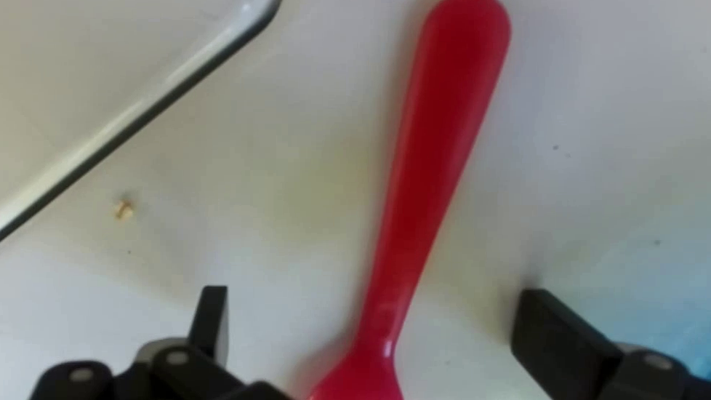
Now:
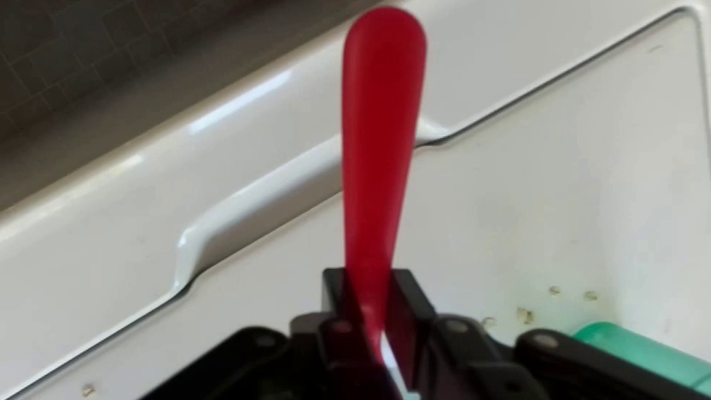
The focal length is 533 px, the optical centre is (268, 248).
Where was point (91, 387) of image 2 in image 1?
[127, 200]
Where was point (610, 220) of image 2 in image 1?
out of view
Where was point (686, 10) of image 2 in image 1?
out of view
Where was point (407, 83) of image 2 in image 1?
moved
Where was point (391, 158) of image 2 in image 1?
moved
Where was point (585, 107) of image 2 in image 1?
out of view
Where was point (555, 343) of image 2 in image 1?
on the gripper
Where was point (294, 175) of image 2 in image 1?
out of view
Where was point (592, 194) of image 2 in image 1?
out of view
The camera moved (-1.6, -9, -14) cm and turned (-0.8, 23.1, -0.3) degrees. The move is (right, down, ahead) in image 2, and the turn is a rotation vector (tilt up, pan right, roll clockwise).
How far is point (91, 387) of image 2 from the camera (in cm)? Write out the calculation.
Match in image 1: (127, 200)
Lens distortion: small
Corrected for the turn = (127, 200) rotated by (0.8, -23.1, 0.3) degrees = (-147, 179)
Shift in x = -147 − 91 = -238 px
Pixels from centre = -147 − 268 = -415 px
Depth = (focal length × move right − pixels from centre × move ahead) ÷ shift = (533 × (-1.6) − (-415) × (-14)) ÷ (-238) = (-852.8 − 5810) ÷ (-238) = -6662.8 ÷ (-238) = 28.0 cm
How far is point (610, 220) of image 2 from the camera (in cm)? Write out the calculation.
Match in image 1: out of view, so can't triangulate
Depth ≈ 33.7 cm
